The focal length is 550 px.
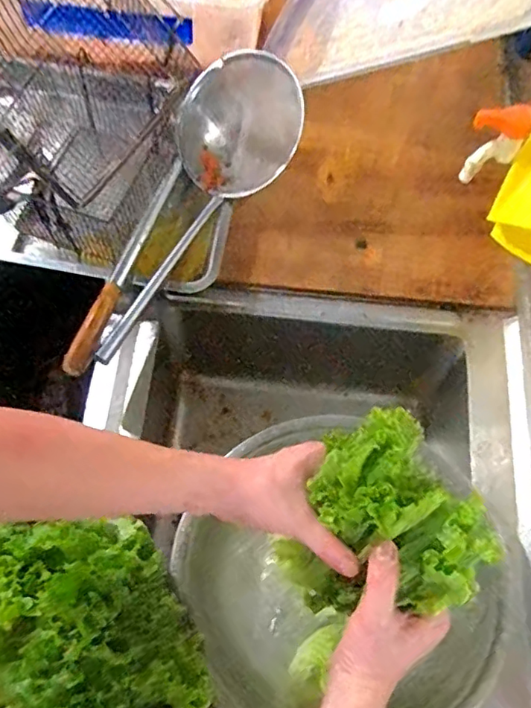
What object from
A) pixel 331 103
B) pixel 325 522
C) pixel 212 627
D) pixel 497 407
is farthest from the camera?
pixel 331 103

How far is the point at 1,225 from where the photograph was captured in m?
0.714

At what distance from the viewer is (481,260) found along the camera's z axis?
0.769 metres

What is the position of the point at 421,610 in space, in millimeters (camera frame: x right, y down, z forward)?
(123, 203, 413)

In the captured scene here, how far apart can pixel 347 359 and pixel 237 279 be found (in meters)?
0.239

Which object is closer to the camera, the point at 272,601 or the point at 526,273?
the point at 272,601

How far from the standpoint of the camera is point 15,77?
0.773 m

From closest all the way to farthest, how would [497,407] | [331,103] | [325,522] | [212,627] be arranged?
[325,522] → [212,627] → [497,407] → [331,103]

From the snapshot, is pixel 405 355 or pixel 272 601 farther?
pixel 405 355

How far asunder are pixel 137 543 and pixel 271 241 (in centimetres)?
45.3

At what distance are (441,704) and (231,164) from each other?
27.06 inches

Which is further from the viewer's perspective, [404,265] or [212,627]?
[404,265]

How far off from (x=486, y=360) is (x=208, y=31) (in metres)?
0.554

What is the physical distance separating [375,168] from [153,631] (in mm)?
675

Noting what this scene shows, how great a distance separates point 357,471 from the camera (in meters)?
0.408

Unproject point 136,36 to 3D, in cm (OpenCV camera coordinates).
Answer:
(-16.8, -40.3, 79.0)

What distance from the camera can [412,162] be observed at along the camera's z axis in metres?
0.838

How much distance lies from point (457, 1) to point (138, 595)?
78.1cm

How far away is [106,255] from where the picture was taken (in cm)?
76.8

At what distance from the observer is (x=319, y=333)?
0.878 metres

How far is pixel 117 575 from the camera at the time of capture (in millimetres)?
420

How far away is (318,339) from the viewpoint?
88.2 centimetres

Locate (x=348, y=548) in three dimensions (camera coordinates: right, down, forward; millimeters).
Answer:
(66, 157, 426)
